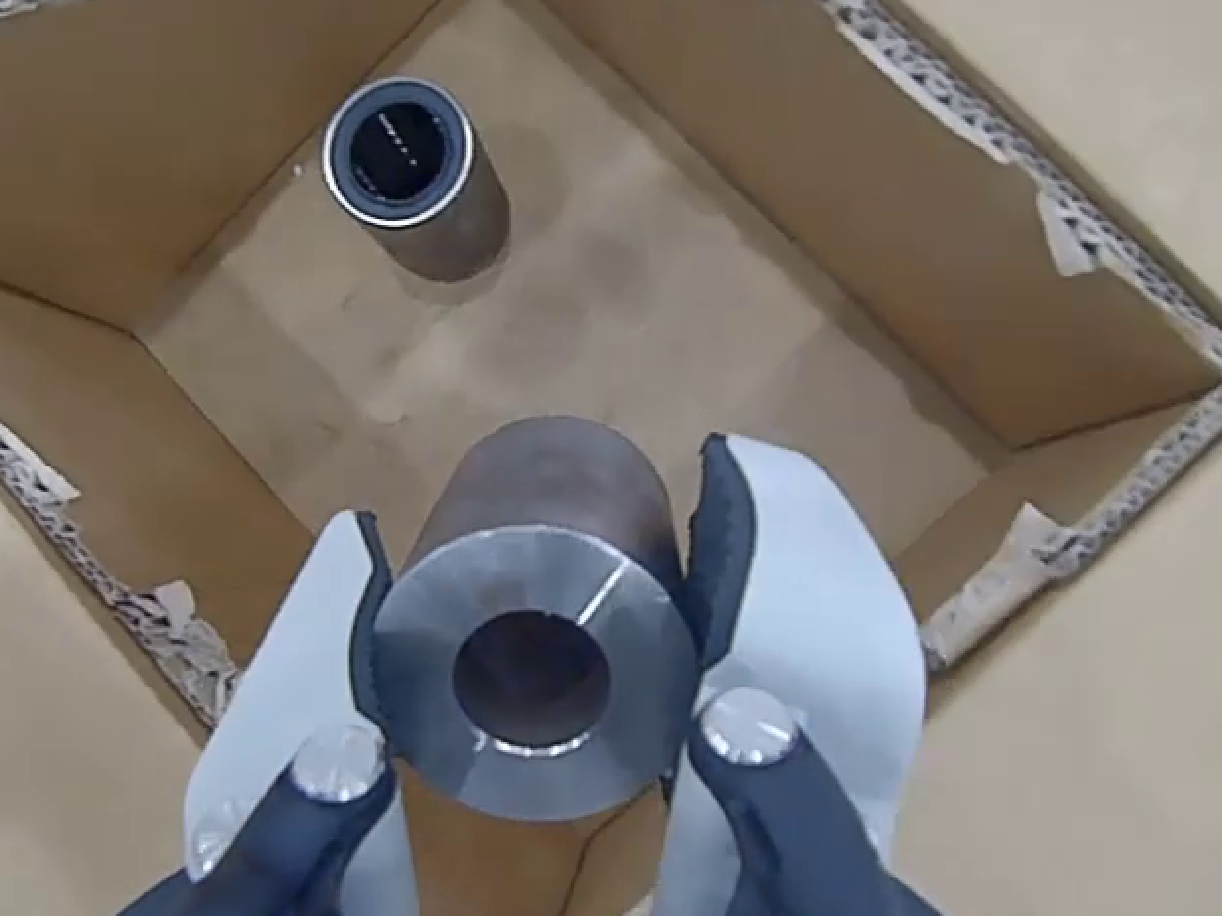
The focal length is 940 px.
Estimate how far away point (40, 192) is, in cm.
30.6
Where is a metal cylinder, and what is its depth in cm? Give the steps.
Pixel: (539, 680)
Endpoints: (378, 618), (682, 618)
Apparent span = 682 - 378 = 304 px
True span: about 3.2 cm
Depth = focal length * true span / apparent span = 940 * 3.2 / 304 = 9.9 cm
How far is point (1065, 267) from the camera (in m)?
0.209
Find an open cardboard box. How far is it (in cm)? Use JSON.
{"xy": [279, 12], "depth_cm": 32.1}
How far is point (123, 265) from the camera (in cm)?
36.5
